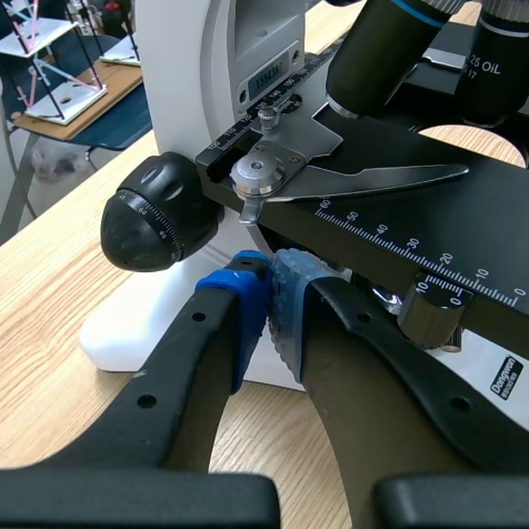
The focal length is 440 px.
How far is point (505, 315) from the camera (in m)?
0.114
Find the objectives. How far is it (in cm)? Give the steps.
Location: (377, 56)
Opposite edges: (350, 29), (409, 72)
Span in pixels = √((409 - 350)² + (72 - 29)²) = 73 px
Actual span ≈ 2.1 cm
Depth = focal length · actual span / span in pixels = 440 · 2.1 / 73 = 12.7 cm
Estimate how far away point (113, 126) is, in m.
1.019
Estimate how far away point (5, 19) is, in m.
0.931
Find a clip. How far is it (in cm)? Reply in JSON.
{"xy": [372, 180], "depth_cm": 14.3}
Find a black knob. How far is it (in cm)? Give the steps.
Location: (149, 215)
Opposite edges: (127, 176), (181, 259)
Span in pixels = √((181 - 127)² + (259 - 176)²) = 99 px
Actual span ≈ 4.9 cm
Depth = focal length · actual span / span in pixels = 440 · 4.9 / 99 = 21.8 cm
